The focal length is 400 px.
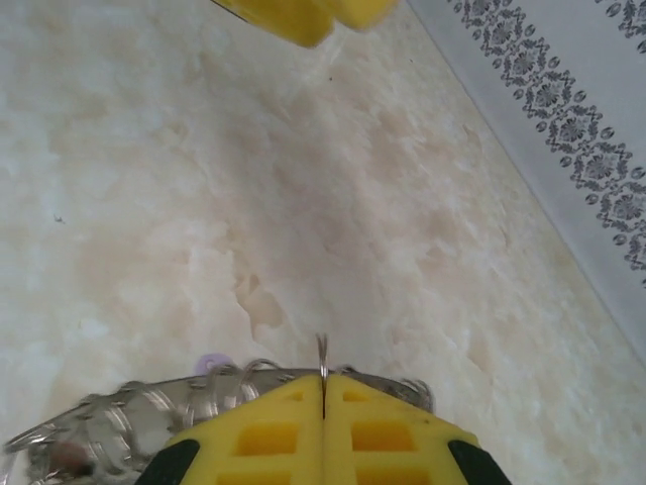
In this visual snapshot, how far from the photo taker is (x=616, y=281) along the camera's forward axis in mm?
495

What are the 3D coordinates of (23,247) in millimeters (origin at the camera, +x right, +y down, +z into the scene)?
(-162, 0, 212)

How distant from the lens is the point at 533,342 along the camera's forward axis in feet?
1.245

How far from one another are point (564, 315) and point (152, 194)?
42.4 centimetres

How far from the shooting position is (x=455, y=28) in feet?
2.050

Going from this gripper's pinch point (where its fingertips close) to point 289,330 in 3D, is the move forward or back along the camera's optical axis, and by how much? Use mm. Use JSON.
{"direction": "forward", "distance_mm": 170}

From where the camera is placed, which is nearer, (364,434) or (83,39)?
(364,434)

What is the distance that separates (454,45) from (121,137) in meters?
0.549

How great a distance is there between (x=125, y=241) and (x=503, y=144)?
1.681 ft

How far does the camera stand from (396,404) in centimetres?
7.5

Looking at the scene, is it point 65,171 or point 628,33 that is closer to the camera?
point 65,171

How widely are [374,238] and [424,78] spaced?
313 millimetres

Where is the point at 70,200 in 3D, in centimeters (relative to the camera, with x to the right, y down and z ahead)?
(-15.2, -2.8, 23.6)

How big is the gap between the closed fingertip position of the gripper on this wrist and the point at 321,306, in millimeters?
192

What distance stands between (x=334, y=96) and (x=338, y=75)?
41mm

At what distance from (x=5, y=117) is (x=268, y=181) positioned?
172mm

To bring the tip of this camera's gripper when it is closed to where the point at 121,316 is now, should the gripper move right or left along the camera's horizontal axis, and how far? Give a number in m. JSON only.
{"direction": "left", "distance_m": 0.112}

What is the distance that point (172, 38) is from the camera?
344mm

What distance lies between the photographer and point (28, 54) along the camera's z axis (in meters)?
0.269

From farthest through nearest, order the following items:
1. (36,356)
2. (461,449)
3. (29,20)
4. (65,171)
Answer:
1. (29,20)
2. (65,171)
3. (36,356)
4. (461,449)

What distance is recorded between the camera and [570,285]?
1.519ft

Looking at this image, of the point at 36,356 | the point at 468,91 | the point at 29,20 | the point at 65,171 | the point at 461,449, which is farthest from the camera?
the point at 468,91

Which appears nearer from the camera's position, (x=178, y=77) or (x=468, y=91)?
(x=178, y=77)

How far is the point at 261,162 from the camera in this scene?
32.4 centimetres

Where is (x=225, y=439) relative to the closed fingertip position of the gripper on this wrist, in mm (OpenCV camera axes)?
(-17, -3, -28)

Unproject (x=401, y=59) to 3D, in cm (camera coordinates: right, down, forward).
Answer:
(10.6, -25.4, 53.6)

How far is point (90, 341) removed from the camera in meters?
0.206
